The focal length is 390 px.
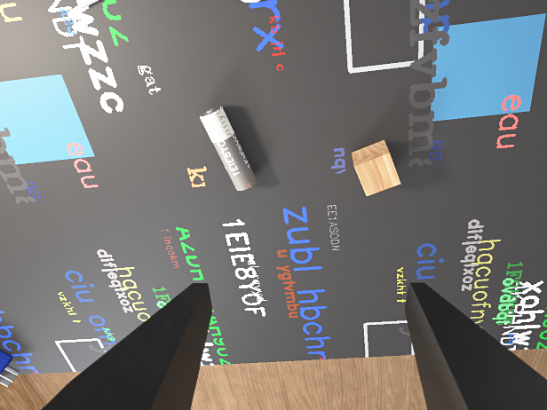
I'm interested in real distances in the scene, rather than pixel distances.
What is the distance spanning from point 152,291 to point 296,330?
154 mm

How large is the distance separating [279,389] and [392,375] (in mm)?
522

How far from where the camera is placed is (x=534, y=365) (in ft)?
5.19

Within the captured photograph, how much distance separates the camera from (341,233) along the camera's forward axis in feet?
1.14

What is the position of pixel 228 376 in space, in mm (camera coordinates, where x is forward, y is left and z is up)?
(1797, 201, -786)

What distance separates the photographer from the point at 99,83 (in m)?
0.30

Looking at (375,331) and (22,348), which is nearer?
(375,331)

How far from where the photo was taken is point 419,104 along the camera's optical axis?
28.4cm

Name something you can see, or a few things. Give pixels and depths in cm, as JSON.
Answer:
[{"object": "cube", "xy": [375, 168], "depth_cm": 28.4}, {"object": "battery", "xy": [228, 148], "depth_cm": 29.9}]

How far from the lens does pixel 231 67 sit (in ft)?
0.94

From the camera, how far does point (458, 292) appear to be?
36.6 cm

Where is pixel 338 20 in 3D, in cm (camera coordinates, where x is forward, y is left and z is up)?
(26.3, -4.5, 12.6)

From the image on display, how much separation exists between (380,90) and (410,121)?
0.03 m

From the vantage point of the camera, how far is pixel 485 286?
36.0 centimetres

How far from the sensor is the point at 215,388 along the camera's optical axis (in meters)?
1.85

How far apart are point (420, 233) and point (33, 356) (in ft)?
1.49
